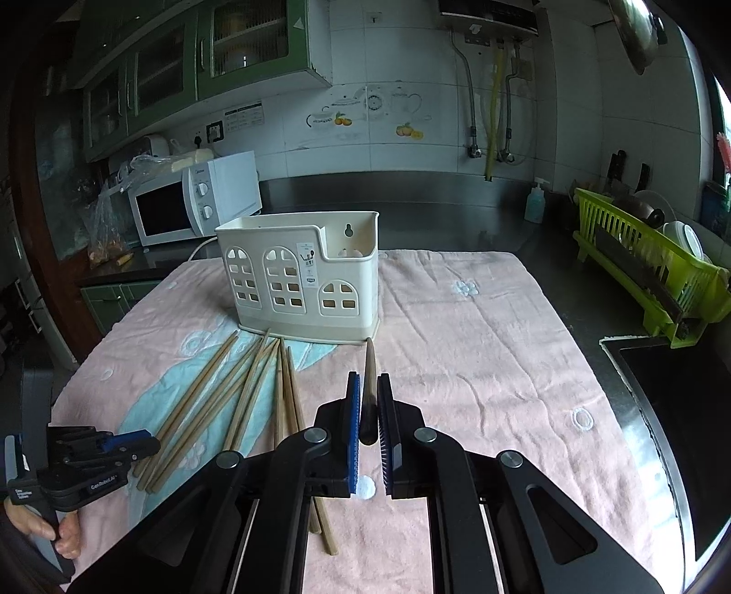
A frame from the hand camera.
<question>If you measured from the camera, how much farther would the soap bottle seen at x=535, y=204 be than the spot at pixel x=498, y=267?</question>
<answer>30.2 centimeters.</answer>
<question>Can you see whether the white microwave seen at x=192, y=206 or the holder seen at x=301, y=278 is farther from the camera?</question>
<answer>The white microwave.</answer>
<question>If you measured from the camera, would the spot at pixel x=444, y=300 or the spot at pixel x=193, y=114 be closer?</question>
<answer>The spot at pixel x=444, y=300.</answer>
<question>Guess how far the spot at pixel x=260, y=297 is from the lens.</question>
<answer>32.6 centimeters.</answer>
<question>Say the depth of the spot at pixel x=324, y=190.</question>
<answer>100.4 centimeters.</answer>
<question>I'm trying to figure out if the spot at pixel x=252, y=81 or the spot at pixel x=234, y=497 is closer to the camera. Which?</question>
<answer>The spot at pixel x=234, y=497.</answer>
